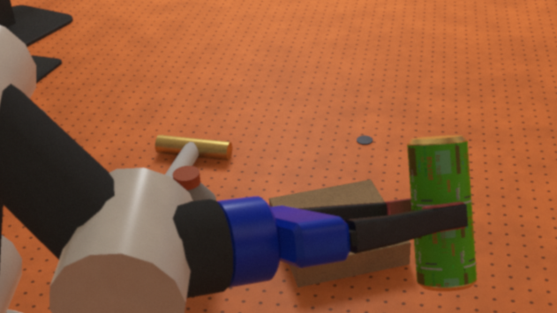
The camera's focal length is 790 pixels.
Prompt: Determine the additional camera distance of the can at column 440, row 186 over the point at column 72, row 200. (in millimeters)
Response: 106 mm.

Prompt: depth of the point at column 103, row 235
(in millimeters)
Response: 546 mm.

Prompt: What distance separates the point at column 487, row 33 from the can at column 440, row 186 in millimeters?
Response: 858 mm.

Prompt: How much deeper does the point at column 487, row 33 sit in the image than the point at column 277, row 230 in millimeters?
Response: 852 mm.

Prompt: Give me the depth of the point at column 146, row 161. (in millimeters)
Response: 1151 mm.

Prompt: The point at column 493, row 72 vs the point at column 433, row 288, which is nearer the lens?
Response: The point at column 433, row 288.

